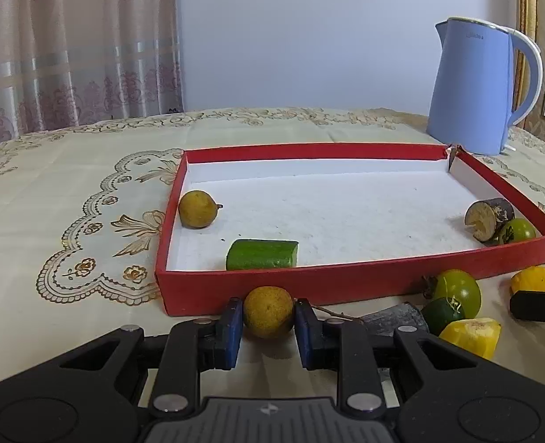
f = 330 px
<question>Which is nearer to the camera, would you say: the surface at (375, 62) or the red tray seen at (359, 282)? Use a full sentence.</question>
<answer>Of the surface at (375, 62) and the red tray seen at (359, 282), nearest the camera position is the red tray seen at (359, 282).</answer>
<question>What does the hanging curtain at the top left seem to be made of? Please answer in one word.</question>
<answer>Fabric</answer>
<question>How far from the surface at (375, 62) is the brown-yellow round fruit seen at (269, 312), in mm? Use a full sentence.</question>
<answer>The distance separating the brown-yellow round fruit seen at (269, 312) and the surface at (375, 62) is roughly 1180 millimetres.</answer>
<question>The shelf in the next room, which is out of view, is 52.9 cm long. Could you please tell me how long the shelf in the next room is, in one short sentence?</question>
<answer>The shelf in the next room is 52.9 cm long.</answer>
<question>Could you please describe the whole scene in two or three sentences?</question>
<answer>A black gripper with blue-padded fingers is at a brownish-yellow round fruit in front of a white tray with a red rim. The tray holds another round fruit, a green cucumber-like piece, a dark-skinned stub and a green round fruit, with more pieces of produce on the table at the right. The table has a cream cloth with a decorative pattern, and a blue jug and a curtain are in the background.</answer>
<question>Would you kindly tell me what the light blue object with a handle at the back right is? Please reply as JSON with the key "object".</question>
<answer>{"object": "jug"}</answer>
